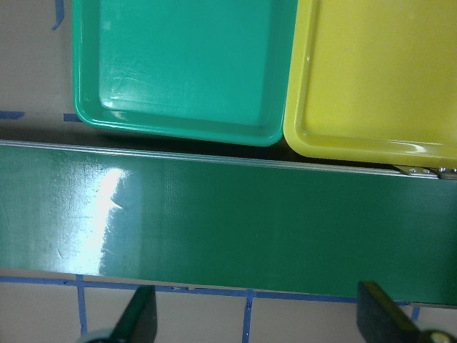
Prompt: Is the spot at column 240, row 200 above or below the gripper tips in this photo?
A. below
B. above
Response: B.

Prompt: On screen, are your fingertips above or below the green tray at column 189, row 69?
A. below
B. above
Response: A.

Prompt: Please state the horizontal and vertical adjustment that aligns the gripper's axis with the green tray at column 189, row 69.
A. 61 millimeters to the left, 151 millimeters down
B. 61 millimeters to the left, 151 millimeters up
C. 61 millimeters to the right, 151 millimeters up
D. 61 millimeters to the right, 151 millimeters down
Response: B.

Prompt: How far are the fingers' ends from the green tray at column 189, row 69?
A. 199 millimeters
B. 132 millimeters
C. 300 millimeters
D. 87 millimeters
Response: C.

